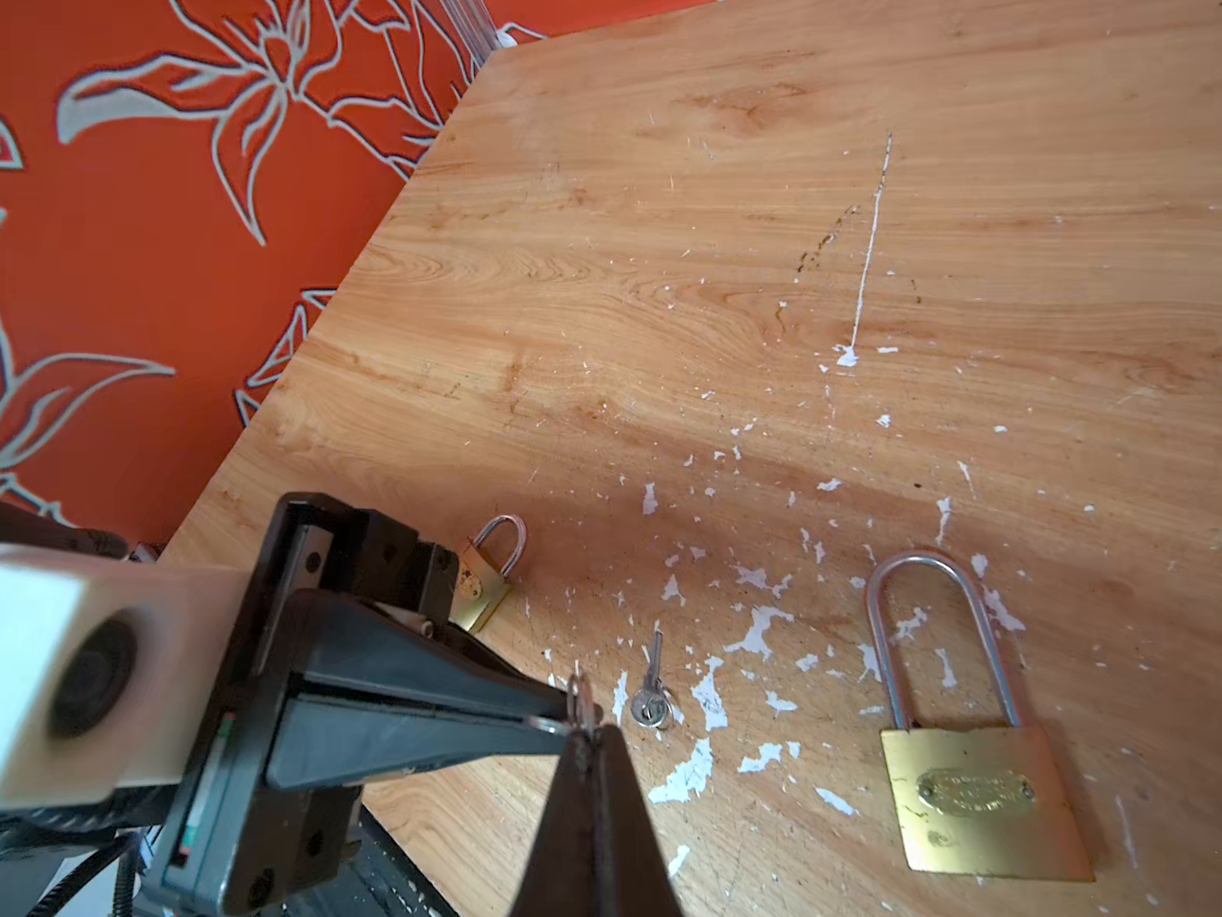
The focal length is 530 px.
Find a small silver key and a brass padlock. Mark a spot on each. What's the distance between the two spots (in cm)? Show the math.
Small silver key: at (651, 709), depth ≈ 27.4 cm
Brass padlock: at (980, 796), depth ≈ 19.6 cm
Offset across the image ≈ 11.5 cm
Depth offset = 27.4 - 19.6 = 7.8 cm
Total distance = √(offset across the image² + depth offset²) = √(11.5² + 7.8²) = 13.9 cm
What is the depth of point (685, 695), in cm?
27.1
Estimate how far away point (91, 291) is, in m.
0.49
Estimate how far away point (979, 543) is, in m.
0.24
